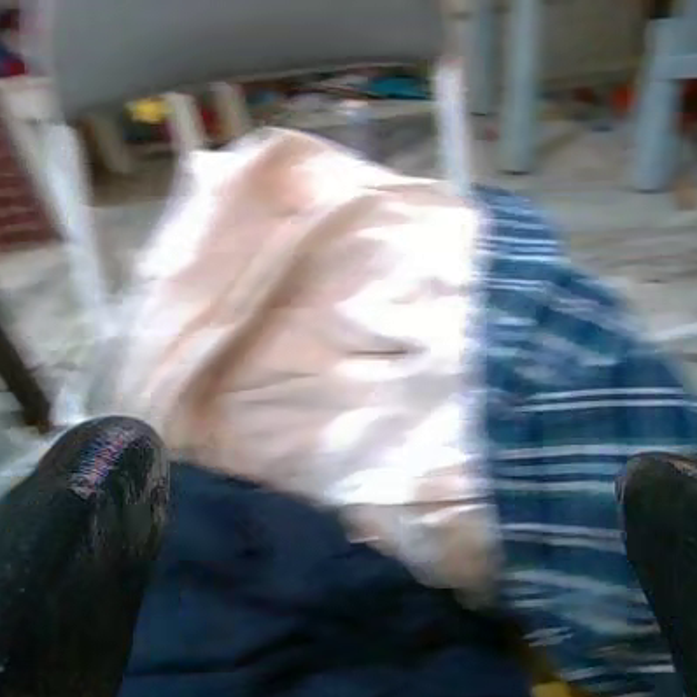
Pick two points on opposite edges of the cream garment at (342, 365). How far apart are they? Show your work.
Real size ≈ 13.8 cm
Endpoints: (282, 489), (433, 183)
Size in pixels = √((433 − 282)² + (489 − 183)²) = 341 px
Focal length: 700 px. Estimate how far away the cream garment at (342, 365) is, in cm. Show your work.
Distance = focal length × real size ÷ size in pixels = 700 × 13.8 ÷ 341 = 28.3 cm
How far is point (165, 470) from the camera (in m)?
0.099
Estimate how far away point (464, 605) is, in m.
0.259
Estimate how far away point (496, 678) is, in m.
0.254
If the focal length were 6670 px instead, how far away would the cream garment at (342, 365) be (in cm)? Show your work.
Distance = focal length × real size ÷ size in pixels = 6670 × 13.8 ÷ 341 = 269.9 cm
